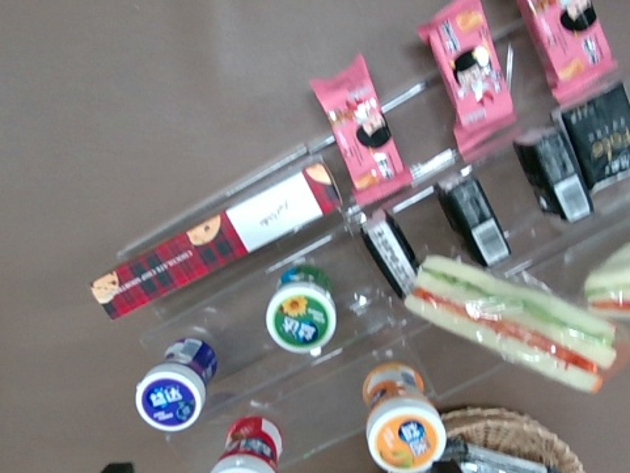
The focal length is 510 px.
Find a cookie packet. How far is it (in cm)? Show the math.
Position in the image: (459, 36)
Opposite edges: (446, 6), (490, 135)
Span in the image = √((490 - 446)² + (135 - 6)²) = 136 px
Actual span ≈ 11.7 cm
Distance = focal length × actual span / span in the image = 510 × 11.7 / 136 = 43.9 cm
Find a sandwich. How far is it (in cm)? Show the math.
Position in the image: (545, 334)
Opposite edges: (416, 280), (615, 362)
Span in the image = √((615 - 416)² + (362 - 280)²) = 215 px
Actual span ≈ 14.7 cm
Distance = focal length × actual span / span in the image = 510 × 14.7 / 215 = 34.9 cm
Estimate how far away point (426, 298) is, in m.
0.391
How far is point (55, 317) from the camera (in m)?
0.578
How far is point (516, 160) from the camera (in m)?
0.521
